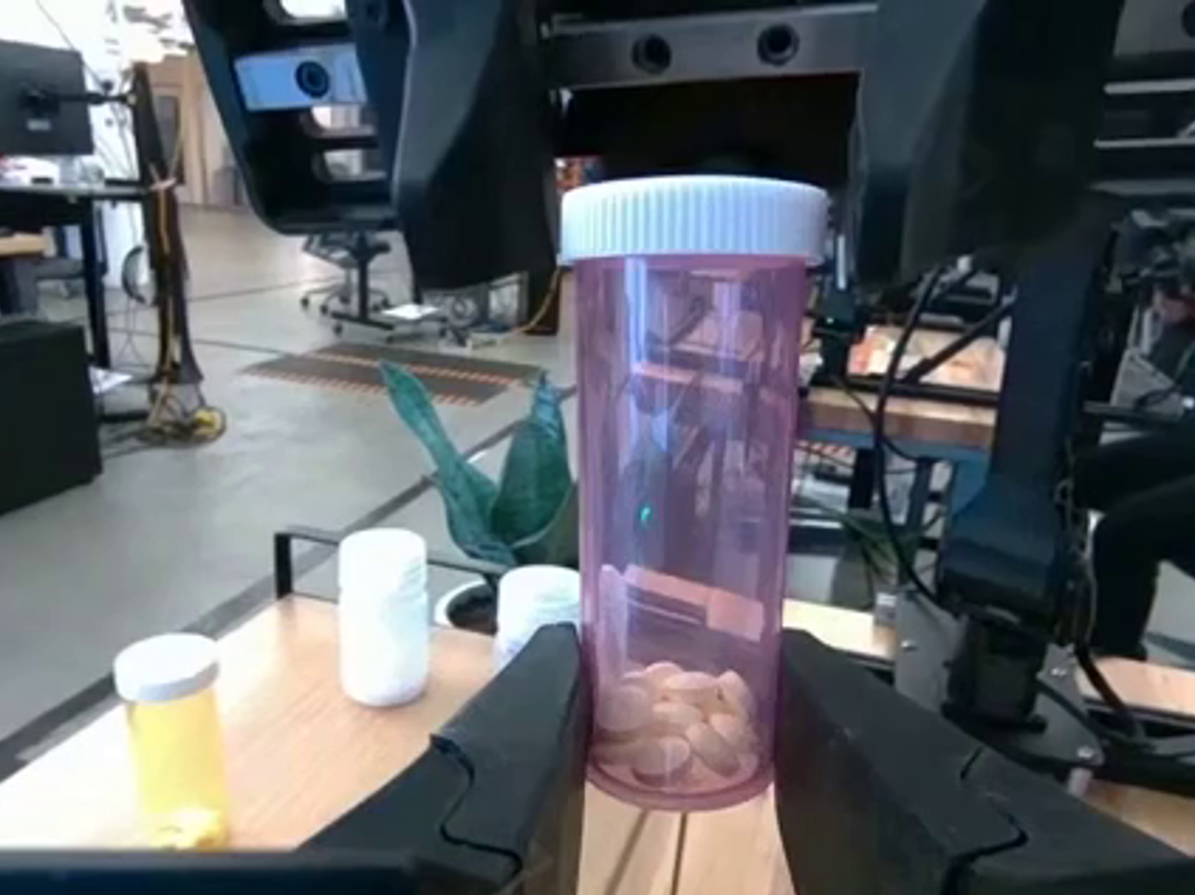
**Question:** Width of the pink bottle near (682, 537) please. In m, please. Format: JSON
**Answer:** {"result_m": 0.022}

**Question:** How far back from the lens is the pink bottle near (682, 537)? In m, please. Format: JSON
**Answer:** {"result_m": 0.092}

